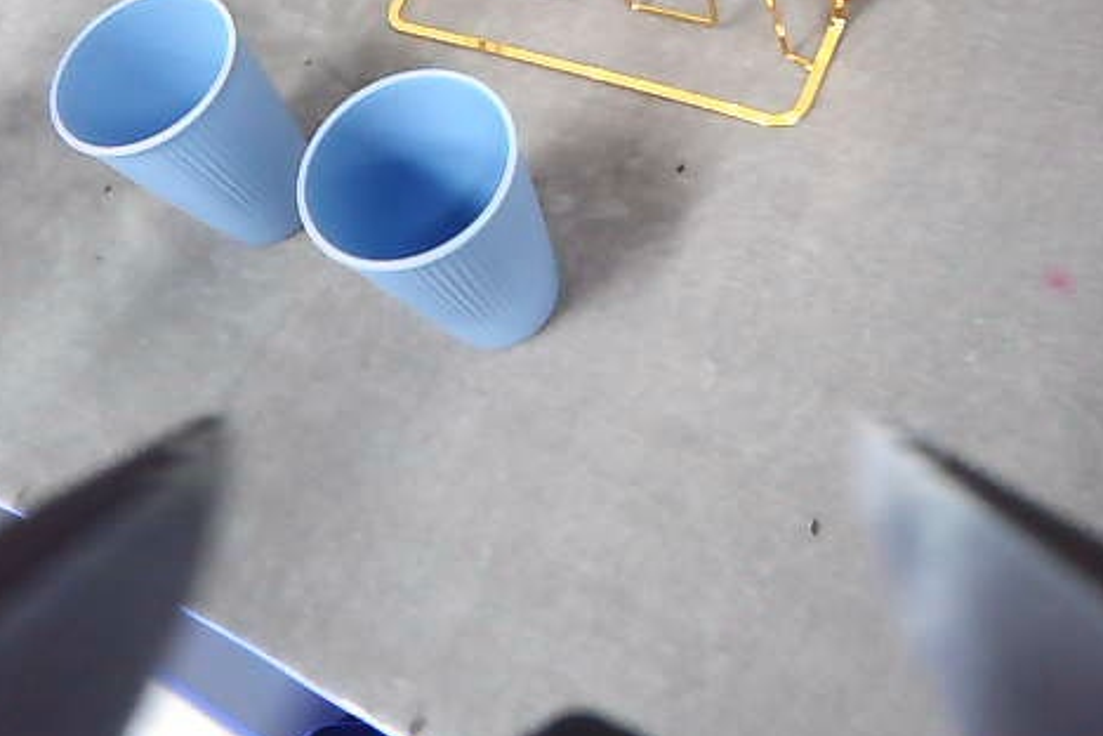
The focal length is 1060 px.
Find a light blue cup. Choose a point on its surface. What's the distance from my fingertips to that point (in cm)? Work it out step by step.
Where the fingertips would meet: pixel (576, 492), depth ~ 12.3 cm
Light blue cup: pixel (163, 97), depth ~ 49.0 cm
Forward = object depth - fingertip depth = 49.0 - 12.3 = 36.7 cm
Right of the fingertips ~ -18.7 cm
Down from the fingertips ~ -9.4 cm
Total distance = sqrt(forward**2 + right**2 + down**2) = sqrt(36.7**2 + (-18.7)**2 + (-9.4)**2) = 42.2 cm
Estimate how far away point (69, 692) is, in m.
0.093
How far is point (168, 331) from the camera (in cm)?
49.8
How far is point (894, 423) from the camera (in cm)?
39.7
